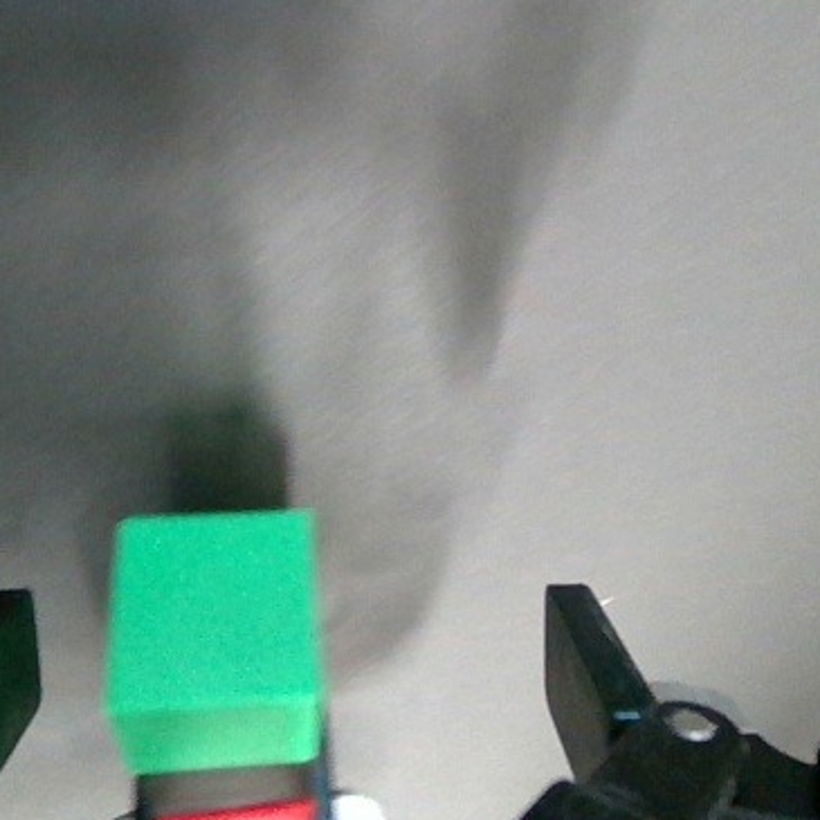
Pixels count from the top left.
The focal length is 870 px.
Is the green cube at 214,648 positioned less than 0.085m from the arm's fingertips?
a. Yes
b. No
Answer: a. Yes
